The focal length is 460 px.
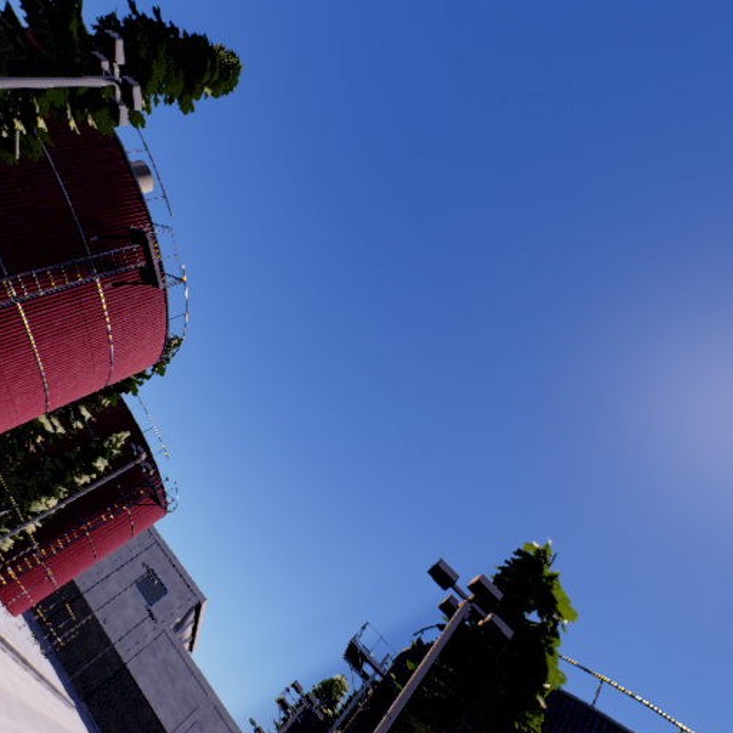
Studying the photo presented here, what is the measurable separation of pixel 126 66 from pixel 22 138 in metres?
4.36

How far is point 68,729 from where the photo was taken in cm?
2780

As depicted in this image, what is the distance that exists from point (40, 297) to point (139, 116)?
821 cm

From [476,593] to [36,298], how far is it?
62.0ft

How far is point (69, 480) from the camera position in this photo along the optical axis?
27418mm

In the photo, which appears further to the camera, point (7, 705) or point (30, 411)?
point (30, 411)

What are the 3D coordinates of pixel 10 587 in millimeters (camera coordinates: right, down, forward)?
(-24063, 14849, 29559)

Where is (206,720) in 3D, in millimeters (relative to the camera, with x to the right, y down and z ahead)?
(-18415, 40192, 51977)

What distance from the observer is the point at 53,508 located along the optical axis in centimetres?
2540

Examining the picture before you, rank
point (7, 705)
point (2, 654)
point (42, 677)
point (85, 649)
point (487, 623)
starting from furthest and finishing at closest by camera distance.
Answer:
point (85, 649), point (42, 677), point (2, 654), point (7, 705), point (487, 623)

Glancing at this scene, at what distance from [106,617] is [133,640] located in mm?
4411

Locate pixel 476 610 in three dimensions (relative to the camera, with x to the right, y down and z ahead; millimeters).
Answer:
(2823, 6435, 12553)

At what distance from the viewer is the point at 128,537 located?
3742 cm

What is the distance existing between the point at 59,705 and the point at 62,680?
2134 centimetres

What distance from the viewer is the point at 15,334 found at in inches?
681

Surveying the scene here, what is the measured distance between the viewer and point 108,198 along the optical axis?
18.5 metres

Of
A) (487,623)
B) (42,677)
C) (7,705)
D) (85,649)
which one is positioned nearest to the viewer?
(487,623)

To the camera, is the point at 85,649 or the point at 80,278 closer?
the point at 80,278

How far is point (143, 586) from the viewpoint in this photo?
5826cm

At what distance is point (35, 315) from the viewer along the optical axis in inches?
691

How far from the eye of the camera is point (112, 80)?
13.0 metres

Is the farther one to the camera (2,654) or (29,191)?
(2,654)

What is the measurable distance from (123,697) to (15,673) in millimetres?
43491
